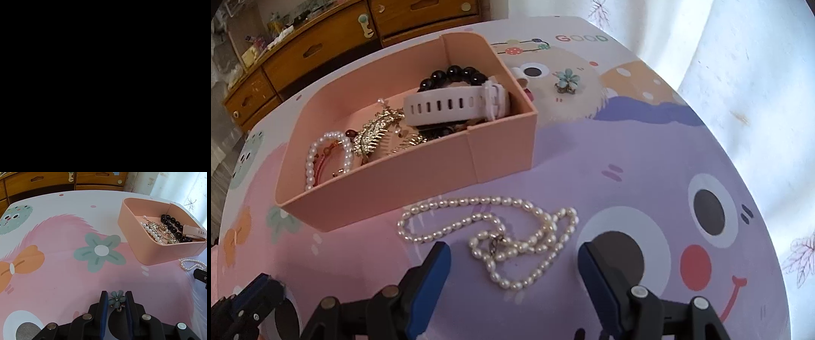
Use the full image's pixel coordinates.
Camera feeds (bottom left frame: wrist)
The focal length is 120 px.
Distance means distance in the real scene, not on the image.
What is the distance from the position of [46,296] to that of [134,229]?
146mm

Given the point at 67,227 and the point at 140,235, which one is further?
the point at 67,227

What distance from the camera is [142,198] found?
0.336m

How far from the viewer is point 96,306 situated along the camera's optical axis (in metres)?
0.089

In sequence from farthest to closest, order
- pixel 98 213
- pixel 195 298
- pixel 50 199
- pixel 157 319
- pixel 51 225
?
pixel 50 199
pixel 98 213
pixel 51 225
pixel 195 298
pixel 157 319

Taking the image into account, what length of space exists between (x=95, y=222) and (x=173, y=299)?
0.604 feet

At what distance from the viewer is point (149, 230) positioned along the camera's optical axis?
7.68 inches

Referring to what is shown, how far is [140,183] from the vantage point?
0.555 m

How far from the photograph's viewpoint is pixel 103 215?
0.229 meters

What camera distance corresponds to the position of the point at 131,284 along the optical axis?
0.464ft

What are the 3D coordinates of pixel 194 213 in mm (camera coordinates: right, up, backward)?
(377, 196, -360)

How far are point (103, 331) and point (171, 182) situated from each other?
59.6 centimetres

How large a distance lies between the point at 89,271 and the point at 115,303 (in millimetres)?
51

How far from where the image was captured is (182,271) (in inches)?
6.53

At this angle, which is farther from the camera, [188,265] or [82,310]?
[188,265]

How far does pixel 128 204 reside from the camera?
20.9 centimetres

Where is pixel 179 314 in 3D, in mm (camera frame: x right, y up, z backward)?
(102, -79, -119)
